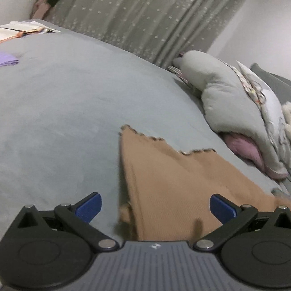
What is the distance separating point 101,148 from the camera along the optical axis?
10.51 inches

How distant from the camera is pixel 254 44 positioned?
1.508 metres

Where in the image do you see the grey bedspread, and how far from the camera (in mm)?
(64,107), 295 mm

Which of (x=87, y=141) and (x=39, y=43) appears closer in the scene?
(x=87, y=141)

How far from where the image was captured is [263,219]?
0.229 feet

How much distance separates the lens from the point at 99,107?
0.358 meters

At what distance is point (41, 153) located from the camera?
0.197m

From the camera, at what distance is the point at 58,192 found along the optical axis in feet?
0.567

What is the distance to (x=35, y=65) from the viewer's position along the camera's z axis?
369 mm

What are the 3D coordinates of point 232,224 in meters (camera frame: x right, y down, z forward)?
(0.044, 0.039, 0.069)

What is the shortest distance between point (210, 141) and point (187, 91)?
61.9 cm

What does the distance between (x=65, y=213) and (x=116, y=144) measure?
0.217 metres

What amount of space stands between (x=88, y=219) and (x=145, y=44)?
2376mm

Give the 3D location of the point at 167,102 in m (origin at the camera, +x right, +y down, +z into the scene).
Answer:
(0.084, -0.170, 0.635)

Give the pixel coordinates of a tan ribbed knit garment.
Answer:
[172, 186]

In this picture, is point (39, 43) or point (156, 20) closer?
point (39, 43)

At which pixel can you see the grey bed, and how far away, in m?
[53, 107], 0.277 m

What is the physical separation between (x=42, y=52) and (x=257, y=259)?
0.713m

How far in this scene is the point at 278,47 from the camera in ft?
3.835

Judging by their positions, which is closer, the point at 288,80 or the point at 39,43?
the point at 39,43
